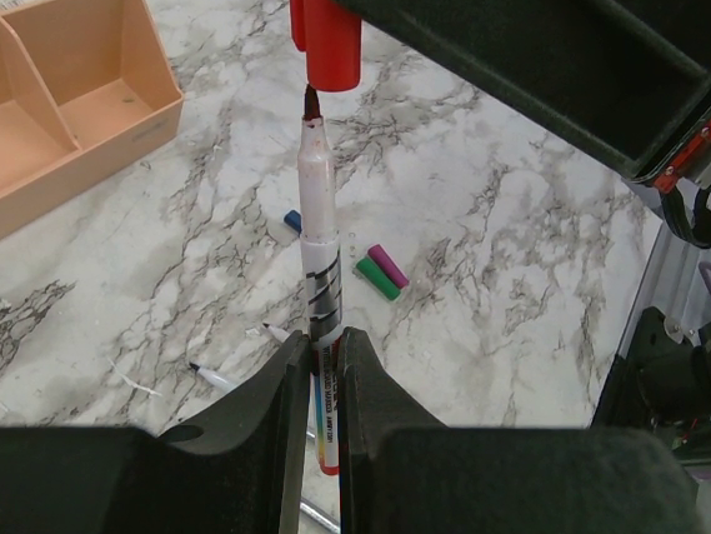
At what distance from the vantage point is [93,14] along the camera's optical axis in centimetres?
30.3

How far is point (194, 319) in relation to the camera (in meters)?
0.323

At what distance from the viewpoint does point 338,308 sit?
0.137m

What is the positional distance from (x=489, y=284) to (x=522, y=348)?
0.212ft

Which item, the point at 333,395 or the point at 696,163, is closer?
the point at 696,163

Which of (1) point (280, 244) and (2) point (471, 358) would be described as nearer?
(1) point (280, 244)

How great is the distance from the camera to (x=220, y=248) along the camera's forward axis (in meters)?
0.352

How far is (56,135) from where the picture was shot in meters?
0.298

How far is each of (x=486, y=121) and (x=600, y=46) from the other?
47.9 centimetres

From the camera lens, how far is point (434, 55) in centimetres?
9.5

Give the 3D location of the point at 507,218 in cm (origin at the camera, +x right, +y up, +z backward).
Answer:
(15.6, 5.0, -50.4)

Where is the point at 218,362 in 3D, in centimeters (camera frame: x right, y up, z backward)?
(-9.0, -6.2, -31.8)

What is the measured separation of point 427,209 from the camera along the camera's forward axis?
18.07 inches

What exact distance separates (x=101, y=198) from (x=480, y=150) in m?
0.373

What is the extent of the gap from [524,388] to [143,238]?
0.329 meters

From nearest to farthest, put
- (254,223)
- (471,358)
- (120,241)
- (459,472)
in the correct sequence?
1. (459,472)
2. (120,241)
3. (254,223)
4. (471,358)

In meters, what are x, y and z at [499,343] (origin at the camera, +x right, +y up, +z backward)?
(0.126, -0.067, -0.430)

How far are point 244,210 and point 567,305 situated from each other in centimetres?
33.0

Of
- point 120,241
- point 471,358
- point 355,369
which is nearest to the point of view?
point 355,369

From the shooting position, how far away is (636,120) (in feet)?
0.354

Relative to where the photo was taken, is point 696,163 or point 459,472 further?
point 696,163

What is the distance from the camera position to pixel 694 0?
0.103 m

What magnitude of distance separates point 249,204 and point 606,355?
0.375 metres
